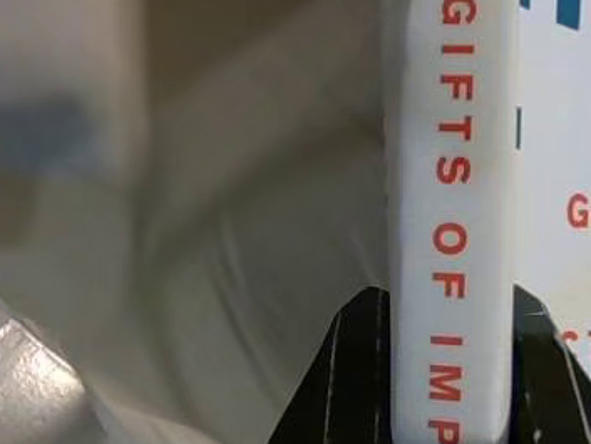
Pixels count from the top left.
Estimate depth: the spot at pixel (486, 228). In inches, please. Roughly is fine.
3 inches
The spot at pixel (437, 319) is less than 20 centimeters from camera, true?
Yes
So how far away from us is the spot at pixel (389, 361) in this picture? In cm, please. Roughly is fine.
8 centimeters
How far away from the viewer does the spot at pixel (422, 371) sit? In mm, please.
68 millimeters
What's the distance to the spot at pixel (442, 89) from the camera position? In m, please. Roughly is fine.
0.07 meters
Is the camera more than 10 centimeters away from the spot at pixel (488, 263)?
No
